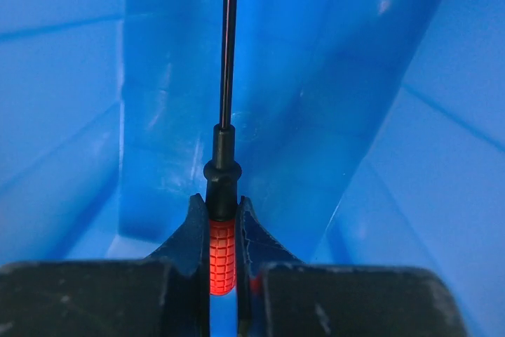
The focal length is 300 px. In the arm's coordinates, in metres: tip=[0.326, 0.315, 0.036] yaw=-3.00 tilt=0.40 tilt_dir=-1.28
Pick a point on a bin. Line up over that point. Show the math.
Bin: pixel (379, 102)
Spot straight below the gripper: (229, 175)
Gap right in the picture ~ 0.074 m
Gap up in the picture ~ 0.045 m
Picture right, in the arm's axes = (cos(yaw), sin(yaw)) = (cos(-3.00), sin(-3.00)) = (-0.990, -0.141)
Picture up, in the arm's axes = (-sin(yaw), cos(yaw)) = (0.141, -0.990)
Move = gap right * picture right + gap up * picture up = 0.074 * (-0.990, -0.141) + 0.045 * (0.141, -0.990) = (-0.067, -0.055) m
Target = tip + move = (0.326, 0.315) + (-0.067, -0.055) = (0.259, 0.260) m
Distance to move = sqrt((-0.067)**2 + (-0.055)**2) = 0.087 m
Lined up already (within 0.02 m)? 0.087 >= 0.02, so no
